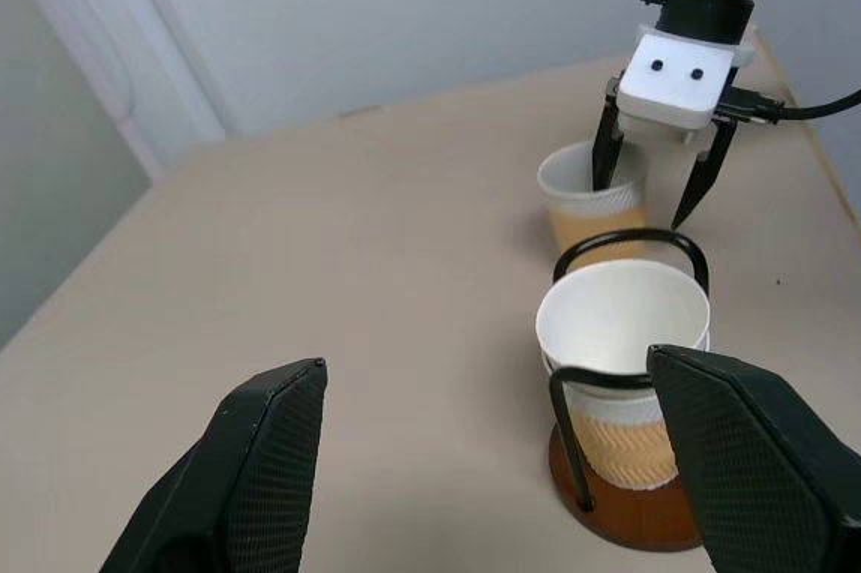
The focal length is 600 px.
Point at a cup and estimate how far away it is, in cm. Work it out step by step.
Pixel: (602, 312)
Opposite edges: (606, 233), (665, 484)
Size in the image = √((665 − 606)² + (484 − 233)²) = 258 px
Real size ≈ 13.1 cm
Distance from the camera = focal length × real size ÷ size in the image = 600 × 13.1 ÷ 258 = 30.5 cm
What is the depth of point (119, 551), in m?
0.061
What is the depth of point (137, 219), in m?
0.750
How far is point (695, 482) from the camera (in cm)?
9.0
